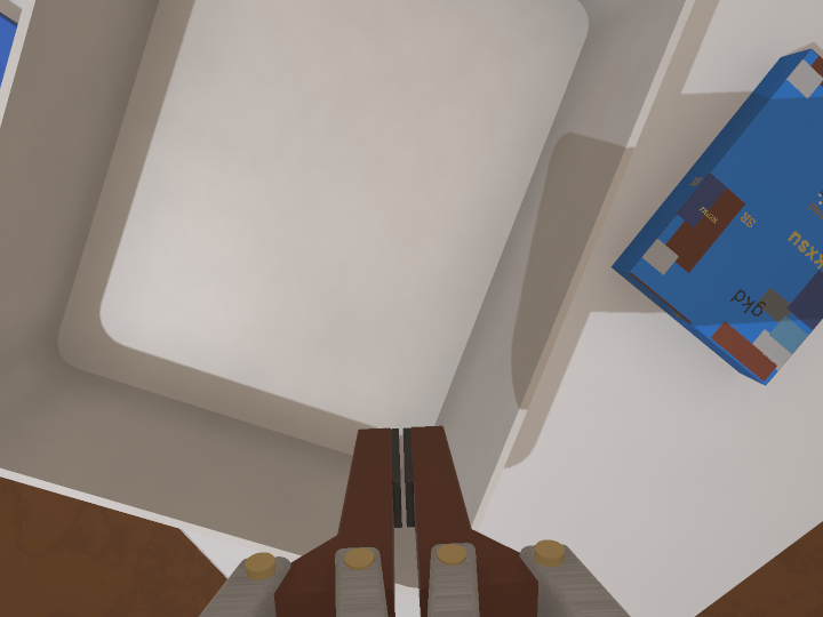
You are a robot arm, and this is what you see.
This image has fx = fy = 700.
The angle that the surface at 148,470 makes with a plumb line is 0°.
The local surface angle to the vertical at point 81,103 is 0°.
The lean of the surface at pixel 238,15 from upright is 90°.
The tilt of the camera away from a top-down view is 11°.
